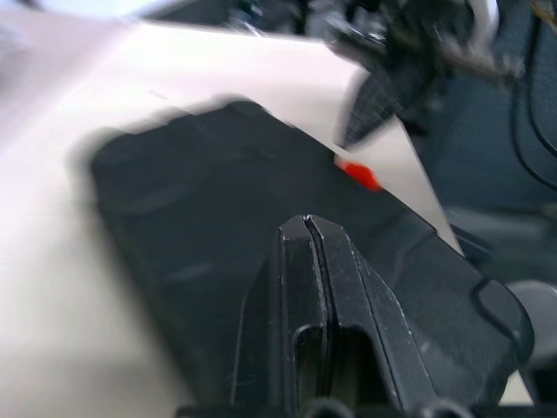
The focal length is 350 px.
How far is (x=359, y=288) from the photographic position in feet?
0.22

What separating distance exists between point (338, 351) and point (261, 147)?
18.7cm

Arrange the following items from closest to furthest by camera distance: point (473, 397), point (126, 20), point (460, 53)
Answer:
point (473, 397) < point (460, 53) < point (126, 20)

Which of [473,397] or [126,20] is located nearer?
[473,397]

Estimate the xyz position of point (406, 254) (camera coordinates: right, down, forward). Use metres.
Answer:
(0.064, 0.022, 0.173)

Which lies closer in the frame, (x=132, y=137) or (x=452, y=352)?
(x=452, y=352)

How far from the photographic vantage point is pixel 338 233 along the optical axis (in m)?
0.08

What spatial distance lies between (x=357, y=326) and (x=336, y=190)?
5.82 inches

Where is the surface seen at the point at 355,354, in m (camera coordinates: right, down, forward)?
(0.013, 0.025, 0.060)

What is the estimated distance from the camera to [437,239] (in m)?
0.18

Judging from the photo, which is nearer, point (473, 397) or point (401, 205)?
point (473, 397)

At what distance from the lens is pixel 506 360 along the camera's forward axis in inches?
5.37

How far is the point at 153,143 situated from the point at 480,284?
0.21 meters

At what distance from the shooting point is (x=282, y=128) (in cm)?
25.3

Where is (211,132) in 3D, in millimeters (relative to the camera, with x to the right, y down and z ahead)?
(-47, -55, 244)

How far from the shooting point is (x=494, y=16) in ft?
0.67

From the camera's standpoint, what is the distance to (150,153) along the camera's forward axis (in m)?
0.22

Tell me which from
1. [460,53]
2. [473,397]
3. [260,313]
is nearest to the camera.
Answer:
[260,313]

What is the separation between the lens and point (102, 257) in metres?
0.21

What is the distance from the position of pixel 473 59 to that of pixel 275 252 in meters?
0.19

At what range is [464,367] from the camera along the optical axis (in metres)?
0.13

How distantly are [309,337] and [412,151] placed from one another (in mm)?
329
